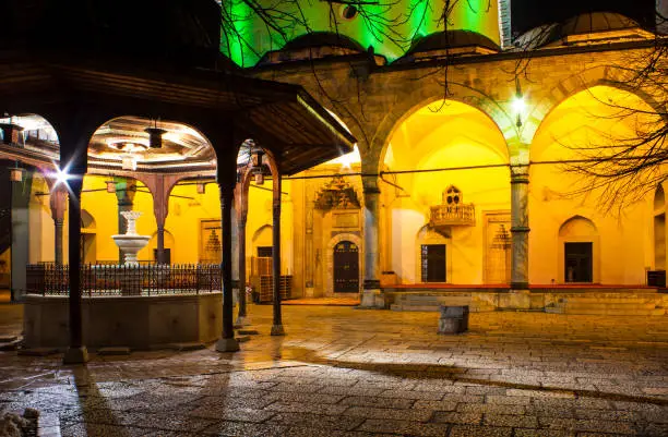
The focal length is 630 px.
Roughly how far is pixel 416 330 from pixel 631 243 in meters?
12.1

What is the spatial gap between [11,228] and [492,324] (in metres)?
17.4

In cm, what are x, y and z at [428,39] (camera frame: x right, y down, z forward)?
(340, -645, 2261)

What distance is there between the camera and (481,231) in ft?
74.2

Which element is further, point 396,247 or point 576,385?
point 396,247

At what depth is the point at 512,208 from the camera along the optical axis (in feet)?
57.9

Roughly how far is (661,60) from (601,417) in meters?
13.0

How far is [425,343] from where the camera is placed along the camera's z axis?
10141 mm

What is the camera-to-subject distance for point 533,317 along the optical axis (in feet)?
49.8

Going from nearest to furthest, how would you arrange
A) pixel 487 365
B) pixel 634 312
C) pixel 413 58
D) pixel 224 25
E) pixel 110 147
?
pixel 224 25, pixel 487 365, pixel 110 147, pixel 634 312, pixel 413 58

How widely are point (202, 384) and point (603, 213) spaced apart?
18.1 meters

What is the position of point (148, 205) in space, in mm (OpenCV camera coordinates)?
(-7699, -545, 26125)

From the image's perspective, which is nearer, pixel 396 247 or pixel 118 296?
pixel 118 296

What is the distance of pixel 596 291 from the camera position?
58.0ft

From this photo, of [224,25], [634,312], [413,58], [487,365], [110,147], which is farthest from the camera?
[413,58]

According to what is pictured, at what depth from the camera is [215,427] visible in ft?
15.7

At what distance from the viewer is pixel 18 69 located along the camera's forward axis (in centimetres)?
699

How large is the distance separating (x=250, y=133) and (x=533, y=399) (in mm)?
5717

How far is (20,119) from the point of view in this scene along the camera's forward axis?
9.34m

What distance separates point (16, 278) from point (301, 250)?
10.0m

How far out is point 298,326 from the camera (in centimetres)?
1312

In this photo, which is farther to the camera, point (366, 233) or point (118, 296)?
point (366, 233)

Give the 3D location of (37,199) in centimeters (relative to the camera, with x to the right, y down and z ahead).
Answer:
(-1067, -67, 2259)
